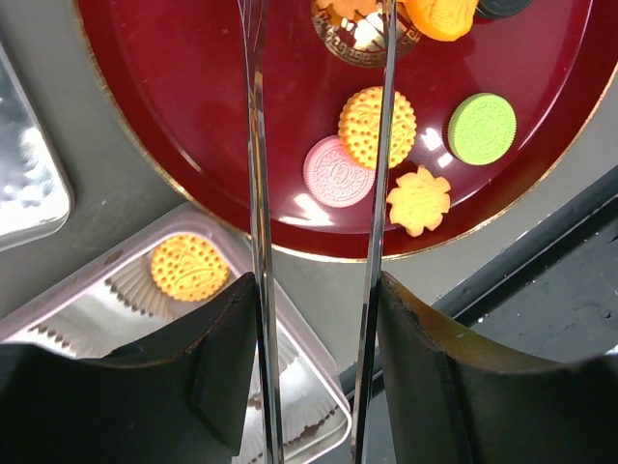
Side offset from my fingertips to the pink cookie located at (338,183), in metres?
0.014 metres right.
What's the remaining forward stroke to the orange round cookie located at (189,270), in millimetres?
~51 millimetres.
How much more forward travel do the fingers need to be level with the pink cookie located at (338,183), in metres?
~0.095 metres.
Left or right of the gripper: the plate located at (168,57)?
Left.
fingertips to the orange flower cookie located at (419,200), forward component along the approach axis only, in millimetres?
~91 millimetres.
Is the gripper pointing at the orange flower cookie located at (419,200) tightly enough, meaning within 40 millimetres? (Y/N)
N.
